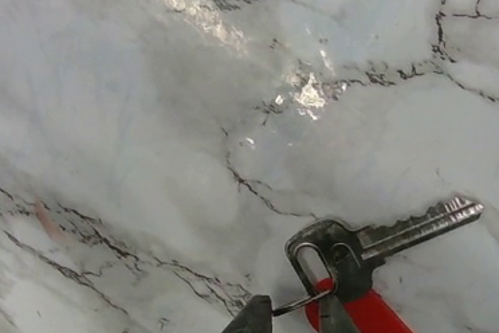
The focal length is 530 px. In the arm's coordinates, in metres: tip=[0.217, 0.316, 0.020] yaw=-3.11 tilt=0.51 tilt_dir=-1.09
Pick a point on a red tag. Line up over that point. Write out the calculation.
Red tag: pixel (382, 328)
Where the gripper would land: (301, 295)
Offset right in the picture ≈ 0.025 m
Offset up in the picture ≈ -0.007 m
Picture right, in the arm's axes = (cos(yaw), sin(yaw)) = (cos(-3.11), sin(-3.11)) = (-1.000, -0.032)
Picture up, in the arm's axes = (-sin(yaw), cos(yaw)) = (0.032, -1.000)
Move = offset right * picture right + offset up * picture up = 0.025 * (-1.000, -0.032) + (-0.007) * (0.032, -1.000) = (-0.025, 0.006) m
Goal = tip + move = (0.217, 0.316) + (-0.025, 0.006) = (0.192, 0.322) m
Distance to move = sqrt((-0.025)^2 + 0.006^2) = 0.026 m
Lined up before moving (within 0.02 m)? 0.026 >= 0.02, so no
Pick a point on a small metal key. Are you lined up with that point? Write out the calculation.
Small metal key: pixel (353, 254)
Where the gripper would land: (301, 295)
Offset right in the picture ≈ 0.015 m
Offset up in the picture ≈ 0.016 m
Picture right, in the arm's axes = (cos(yaw), sin(yaw)) = (cos(-3.11), sin(-3.11)) = (-1.000, -0.032)
Picture up, in the arm's axes = (-sin(yaw), cos(yaw)) = (0.032, -1.000)
Move = offset right * picture right + offset up * picture up = 0.015 * (-1.000, -0.032) + 0.016 * (0.032, -1.000) = (-0.014, -0.016) m
Goal = tip + move = (0.217, 0.316) + (-0.014, -0.016) = (0.203, 0.300) m
Distance to move = sqrt((-0.014)^2 + (-0.016)^2) = 0.021 m
Lined up (within 0.02 m)? 0.021 >= 0.02, so no
